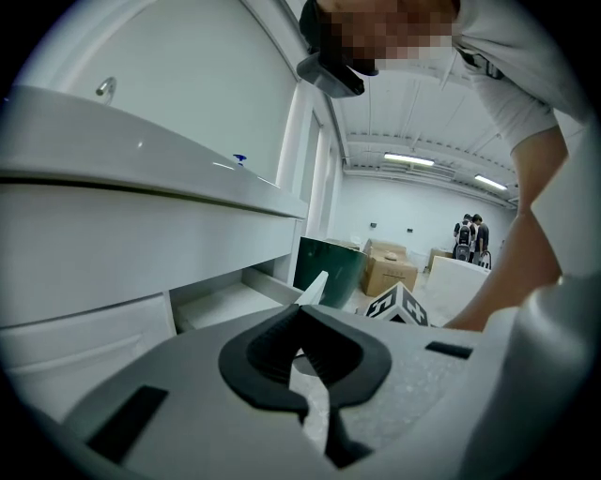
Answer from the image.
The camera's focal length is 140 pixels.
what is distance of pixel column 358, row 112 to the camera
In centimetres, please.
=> 204.0 cm
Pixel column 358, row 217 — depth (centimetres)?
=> 428.0 cm
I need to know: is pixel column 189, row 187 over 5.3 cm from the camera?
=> yep
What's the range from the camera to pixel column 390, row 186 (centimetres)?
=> 386.2 cm
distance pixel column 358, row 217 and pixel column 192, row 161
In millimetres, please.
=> 4650 mm
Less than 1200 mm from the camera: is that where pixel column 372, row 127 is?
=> nope
